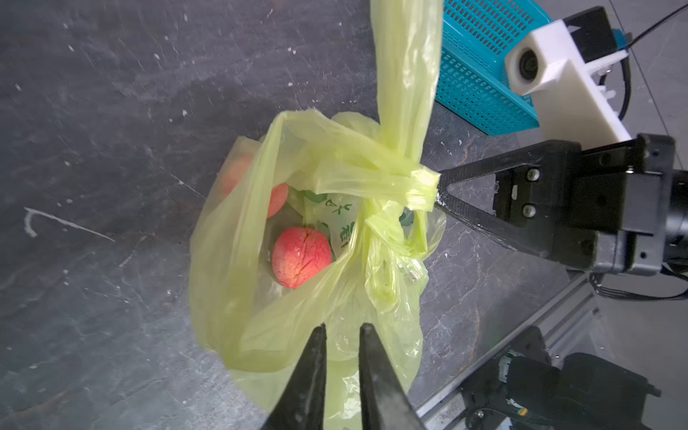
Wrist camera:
Input: Out of pixel 184,32 and pixel 504,224, which one is the farther away?
Output: pixel 184,32
Input: So which is further, pixel 356,57 or pixel 305,410?
Output: pixel 356,57
Input: Report the depth value at pixel 65,339. A rough figure will do. Spell it out.
Output: twenty-one centimetres
Input: Has pixel 96,237 got more than 9 centimetres of space between it and the camera? Answer yes or no.
Output: yes
Input: Find the depth of pixel 65,276. A rough figure will do. Spell it out.
Output: twenty-one centimetres
Input: So how far is pixel 65,339 from pixel 305,410? A rough figure will do. Spell it out.
Output: twenty-seven centimetres
Input: how far pixel 504,224 from pixel 184,32
A rough figure will do. Spell it out.
Output: thirty-nine centimetres
